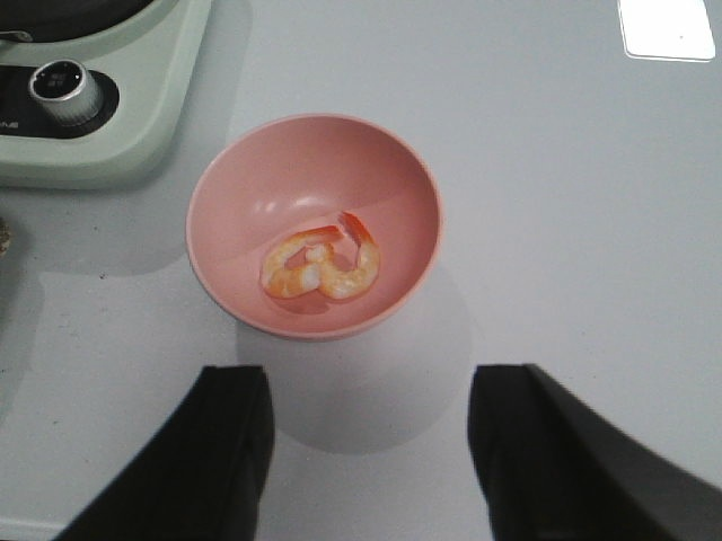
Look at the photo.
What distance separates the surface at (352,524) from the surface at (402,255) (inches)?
5.7
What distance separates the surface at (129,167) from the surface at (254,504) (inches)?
10.7
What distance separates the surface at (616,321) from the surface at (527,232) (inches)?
2.9
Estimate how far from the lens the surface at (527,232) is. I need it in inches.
13.9
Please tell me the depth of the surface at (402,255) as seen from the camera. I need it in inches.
12.6
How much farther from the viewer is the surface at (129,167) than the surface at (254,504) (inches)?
8.9
